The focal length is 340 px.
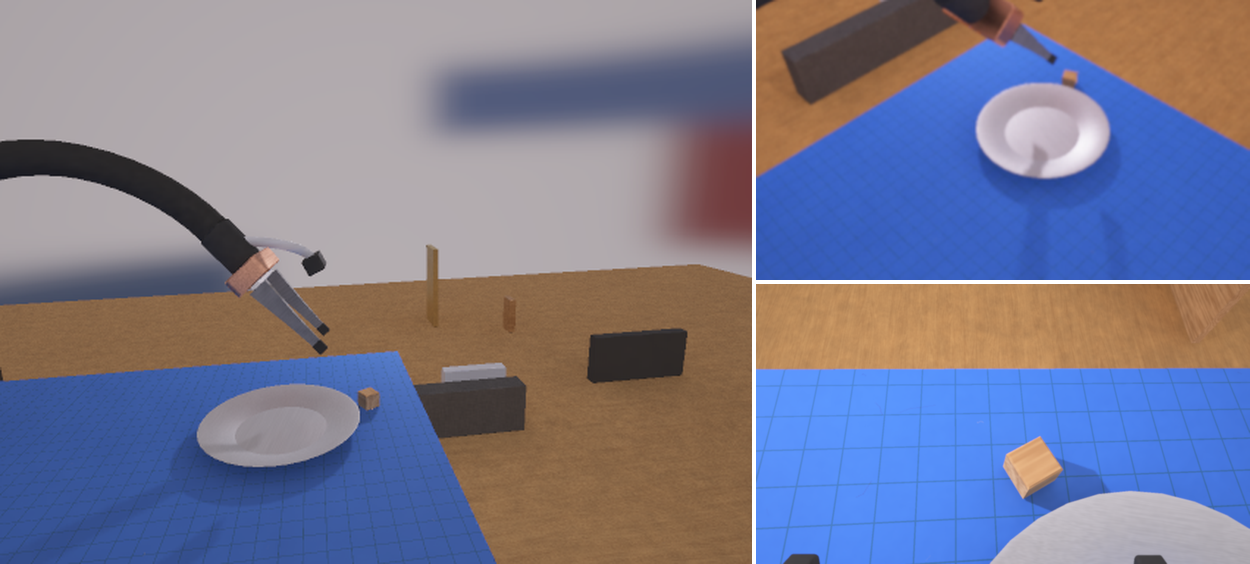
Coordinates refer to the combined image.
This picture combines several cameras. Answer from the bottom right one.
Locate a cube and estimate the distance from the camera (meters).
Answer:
[1031,467], 0.182 meters

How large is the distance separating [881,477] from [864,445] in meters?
0.024

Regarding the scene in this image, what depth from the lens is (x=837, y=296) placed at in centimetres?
143.1

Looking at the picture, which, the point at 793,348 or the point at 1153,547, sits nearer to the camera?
the point at 1153,547

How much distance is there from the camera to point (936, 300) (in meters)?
1.470

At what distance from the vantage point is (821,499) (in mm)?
188

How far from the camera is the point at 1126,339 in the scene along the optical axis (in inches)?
57.69

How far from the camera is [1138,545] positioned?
181mm

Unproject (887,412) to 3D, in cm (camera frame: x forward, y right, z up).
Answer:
(21.4, -7.3, 0.8)

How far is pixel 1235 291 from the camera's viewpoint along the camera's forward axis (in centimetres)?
123.6

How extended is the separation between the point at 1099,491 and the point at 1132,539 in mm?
32

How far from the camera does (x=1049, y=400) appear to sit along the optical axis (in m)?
0.228

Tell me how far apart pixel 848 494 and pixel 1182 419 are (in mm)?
217

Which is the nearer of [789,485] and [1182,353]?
[789,485]

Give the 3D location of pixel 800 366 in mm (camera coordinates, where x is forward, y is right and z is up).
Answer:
(1267, -758, 213)

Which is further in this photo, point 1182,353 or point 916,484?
point 1182,353

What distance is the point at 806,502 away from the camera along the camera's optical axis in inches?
7.33

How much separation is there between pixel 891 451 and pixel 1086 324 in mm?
1427
